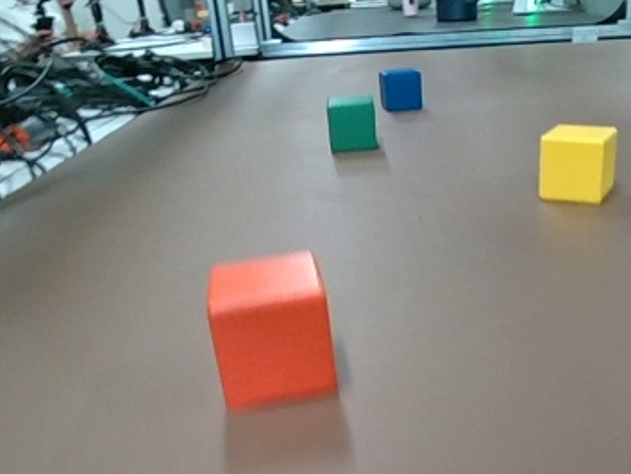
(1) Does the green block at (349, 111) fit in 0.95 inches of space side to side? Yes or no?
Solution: no
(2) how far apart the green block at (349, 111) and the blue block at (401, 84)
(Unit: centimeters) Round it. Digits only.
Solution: 24
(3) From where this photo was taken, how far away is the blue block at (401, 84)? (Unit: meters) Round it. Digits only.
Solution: 0.94
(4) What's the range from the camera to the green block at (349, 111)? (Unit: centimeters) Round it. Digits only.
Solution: 73
